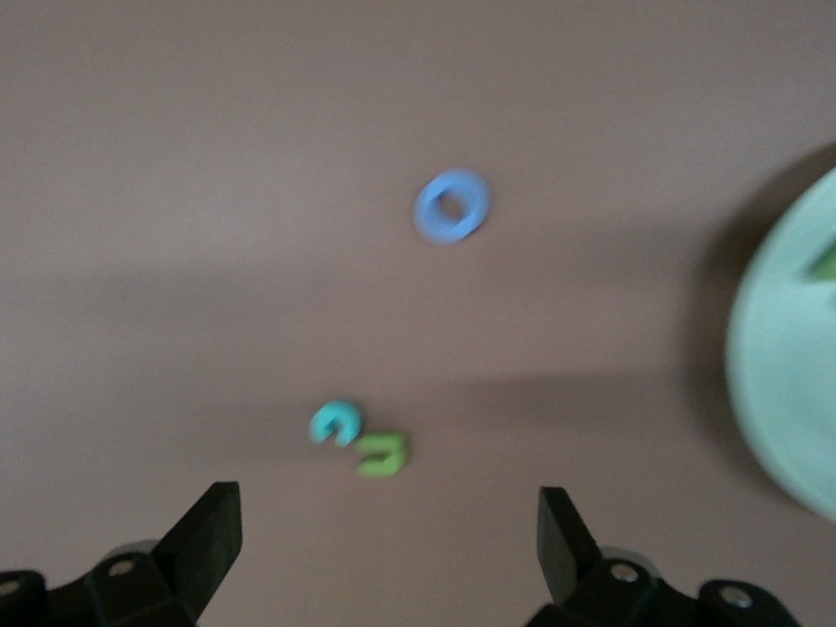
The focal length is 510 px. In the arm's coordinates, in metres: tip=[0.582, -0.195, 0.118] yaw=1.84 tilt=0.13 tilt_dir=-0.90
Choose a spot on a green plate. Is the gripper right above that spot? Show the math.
Green plate: pixel (781, 327)
Spot straight below the gripper: (429, 399)
Error right in the image ≈ 0.179 m
Error up in the image ≈ 0.042 m
Image right, in the arm's axes = (cos(yaw), sin(yaw)) = (cos(1.84), sin(1.84)) = (-0.266, 0.964)
Image up, in the arm's axes = (-sin(yaw), cos(yaw)) = (-0.964, -0.266)
Move = error right × image right + error up × image up = 0.179 × (-0.266, 0.964) + 0.042 × (-0.964, -0.266) = (-0.088, 0.161) m
New position = tip + move = (0.582, -0.195) + (-0.088, 0.161) = (0.494, -0.034) m
Length of the move = √((-0.088)² + 0.161²) = 0.183 m
Lined up (within 0.02 m)? 0.183 ≥ 0.02, so no
